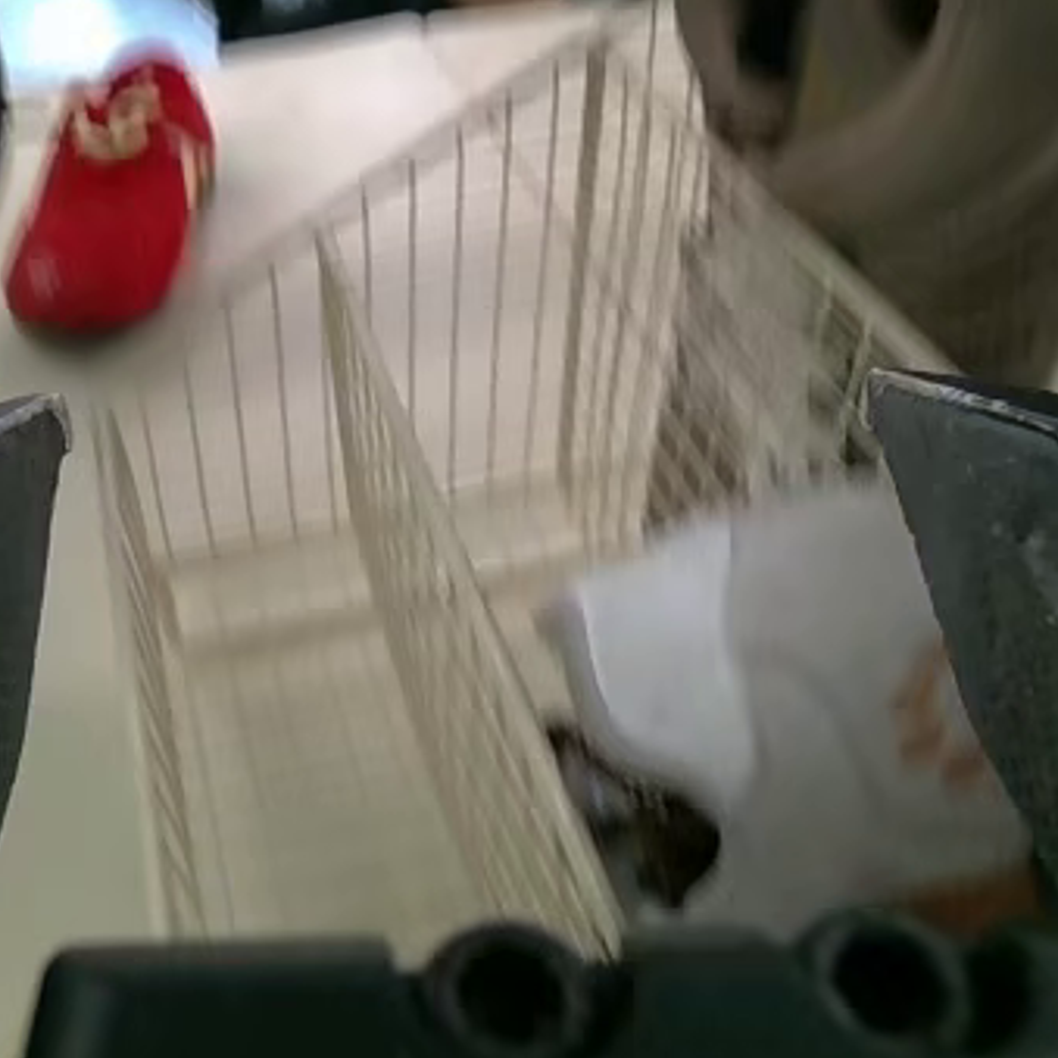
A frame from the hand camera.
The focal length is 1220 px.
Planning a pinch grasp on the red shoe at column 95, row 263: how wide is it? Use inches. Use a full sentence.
The red shoe at column 95, row 263 is roughly 2.7 in across.
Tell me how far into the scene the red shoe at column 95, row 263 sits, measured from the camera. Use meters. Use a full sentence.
From the viewpoint of this photo, the red shoe at column 95, row 263 is 0.512 m away.
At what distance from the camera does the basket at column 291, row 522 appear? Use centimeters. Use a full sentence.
The camera is separated from the basket at column 291, row 522 by 42.8 cm.
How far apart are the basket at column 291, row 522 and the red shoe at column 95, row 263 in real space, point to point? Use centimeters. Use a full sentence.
The segment joining the basket at column 291, row 522 and the red shoe at column 95, row 263 has a length of 15.7 cm.
